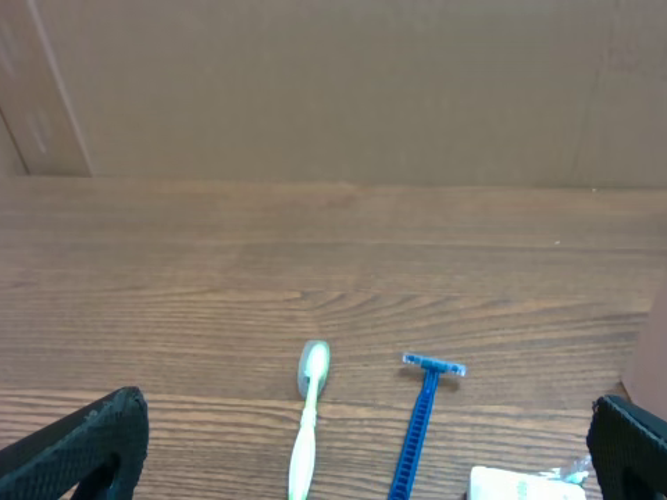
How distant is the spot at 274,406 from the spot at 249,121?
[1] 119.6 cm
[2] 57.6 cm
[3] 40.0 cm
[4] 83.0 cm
[3] 40.0 cm

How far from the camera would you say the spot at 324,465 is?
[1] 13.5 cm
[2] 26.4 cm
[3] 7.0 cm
[2] 26.4 cm

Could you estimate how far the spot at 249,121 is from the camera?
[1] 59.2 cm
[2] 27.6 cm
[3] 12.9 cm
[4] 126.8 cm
[1] 59.2 cm

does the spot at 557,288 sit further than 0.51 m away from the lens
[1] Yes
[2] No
[2] No

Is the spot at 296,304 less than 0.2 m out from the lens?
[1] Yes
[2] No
[2] No

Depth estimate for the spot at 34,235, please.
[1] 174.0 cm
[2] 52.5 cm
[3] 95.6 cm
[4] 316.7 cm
[2] 52.5 cm

